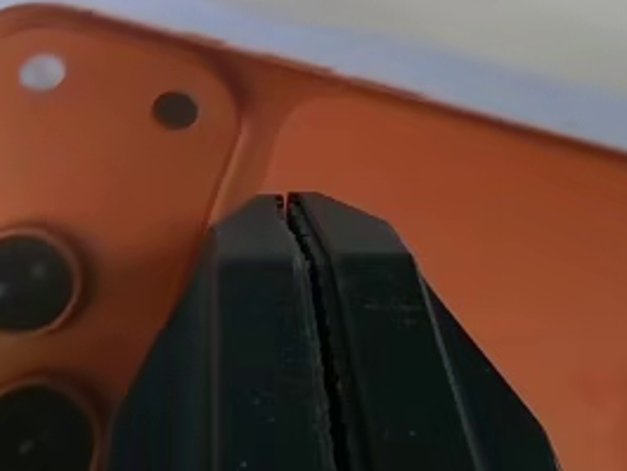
(1) Checking: how far is the spot at pixel (474, 431) from my camera right now?
[A] 38 mm
[B] 66 mm
[C] 22 mm
[D] 12 mm
Solution: B
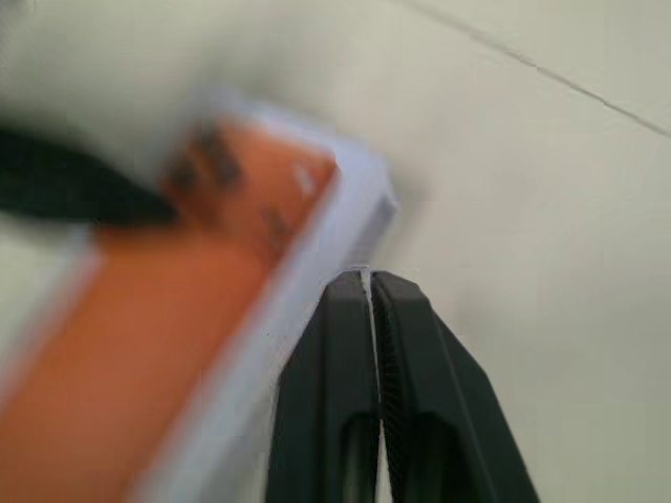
(2) Checking: how far is the spot at pixel (403, 345) from my camera right now?
[A] 94 mm
[B] 131 mm
[C] 185 mm
[D] 67 mm
Solution: D
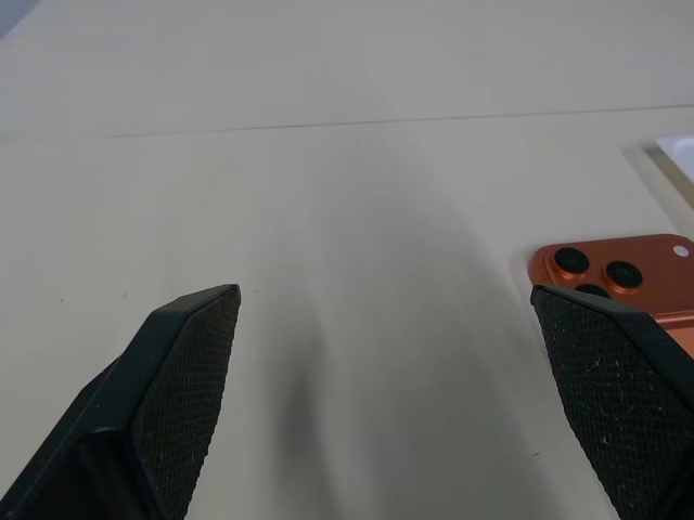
(3) Checking: how far is the spot at pixel (170, 465) from my camera right now?
[A] 40 mm
[B] 25 mm
[C] 65 mm
Solution: C
